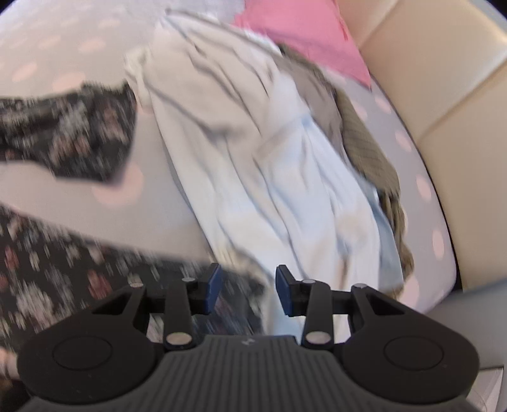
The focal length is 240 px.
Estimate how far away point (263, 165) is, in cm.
24.5
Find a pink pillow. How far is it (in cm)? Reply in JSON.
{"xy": [312, 26], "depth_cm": 53.4}
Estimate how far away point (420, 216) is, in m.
0.453
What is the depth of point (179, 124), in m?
0.289
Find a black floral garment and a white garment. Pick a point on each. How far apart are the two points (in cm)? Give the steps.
Black floral garment: at (53, 272), depth ≈ 19.8 cm
White garment: at (272, 195), depth ≈ 24.4 cm
Gap across the image ≈ 26.3 cm
Depth gap = 24.4 − 19.8 = 4.6 cm
Total distance = √(gap across the image² + depth gap²) = √(26.3² + 4.6²) = 26.7 cm
